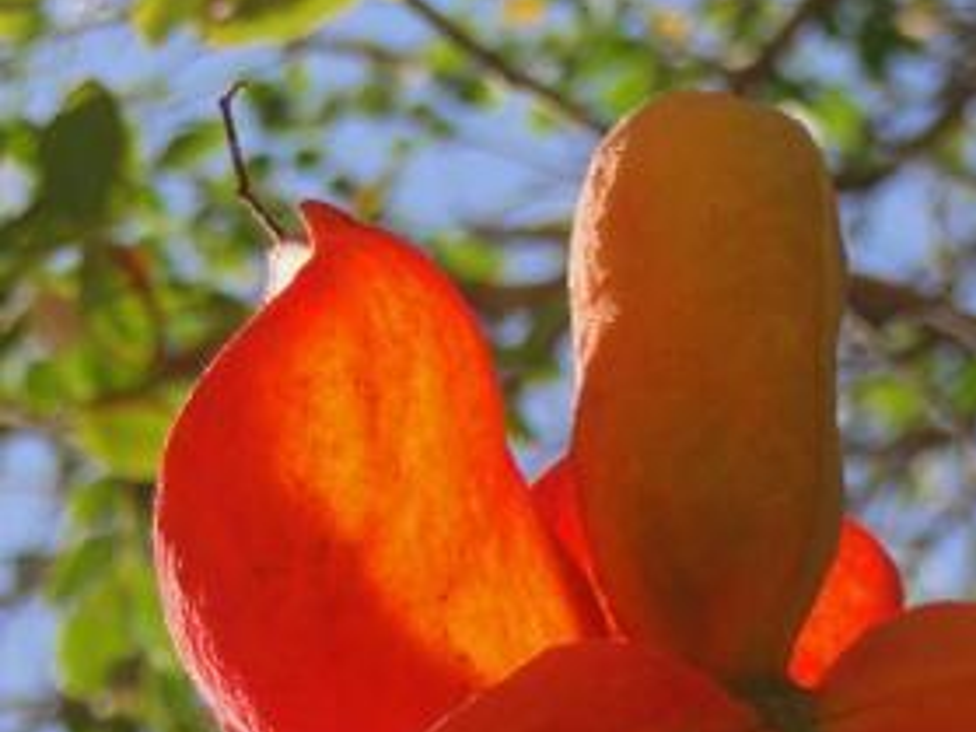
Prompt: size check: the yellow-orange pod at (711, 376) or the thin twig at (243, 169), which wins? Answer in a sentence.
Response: The yellow-orange pod is bigger in reality.

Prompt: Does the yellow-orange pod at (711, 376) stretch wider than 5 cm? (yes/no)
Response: no

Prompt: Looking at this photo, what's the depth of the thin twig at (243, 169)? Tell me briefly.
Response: Maybe 62.4 cm.

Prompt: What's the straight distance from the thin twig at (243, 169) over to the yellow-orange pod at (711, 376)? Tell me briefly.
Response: Roughly 9.3 cm in a straight line.

